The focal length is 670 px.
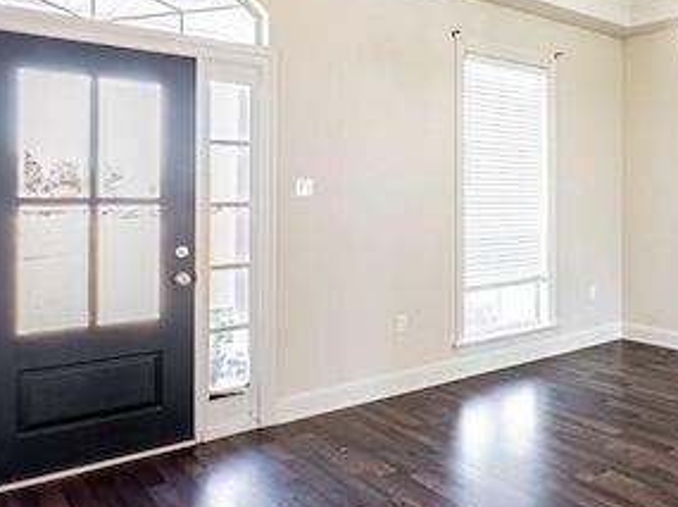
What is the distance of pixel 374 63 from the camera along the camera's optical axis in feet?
15.0

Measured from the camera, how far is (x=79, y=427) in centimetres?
376

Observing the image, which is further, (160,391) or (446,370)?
(446,370)

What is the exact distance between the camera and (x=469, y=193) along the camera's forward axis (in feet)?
16.6

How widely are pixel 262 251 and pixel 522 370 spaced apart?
90.6 inches

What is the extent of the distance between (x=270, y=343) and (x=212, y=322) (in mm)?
360

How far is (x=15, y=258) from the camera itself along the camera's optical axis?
3.59 m

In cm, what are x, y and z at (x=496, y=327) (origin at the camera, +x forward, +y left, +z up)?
(533, -129, -60)

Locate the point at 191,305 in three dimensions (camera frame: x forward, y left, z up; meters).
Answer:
(4.03, 0.77, -0.28)

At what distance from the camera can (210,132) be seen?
4049 millimetres

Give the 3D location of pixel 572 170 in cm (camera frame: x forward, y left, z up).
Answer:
(561, -205, 73)

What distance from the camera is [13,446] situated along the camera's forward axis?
363 cm

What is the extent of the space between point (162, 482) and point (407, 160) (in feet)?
8.18

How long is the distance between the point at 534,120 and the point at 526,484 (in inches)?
128

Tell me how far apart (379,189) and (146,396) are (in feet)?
6.20

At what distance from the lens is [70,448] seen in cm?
375

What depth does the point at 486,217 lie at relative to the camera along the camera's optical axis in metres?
5.17

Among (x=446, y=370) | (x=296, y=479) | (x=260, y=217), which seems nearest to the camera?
(x=296, y=479)

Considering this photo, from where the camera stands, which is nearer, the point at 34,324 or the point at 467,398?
the point at 34,324

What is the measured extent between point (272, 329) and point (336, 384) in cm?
61

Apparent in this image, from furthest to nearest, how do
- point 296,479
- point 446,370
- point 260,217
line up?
point 446,370
point 260,217
point 296,479

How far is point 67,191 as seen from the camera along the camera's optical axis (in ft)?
12.1

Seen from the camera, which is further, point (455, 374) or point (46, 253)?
point (455, 374)
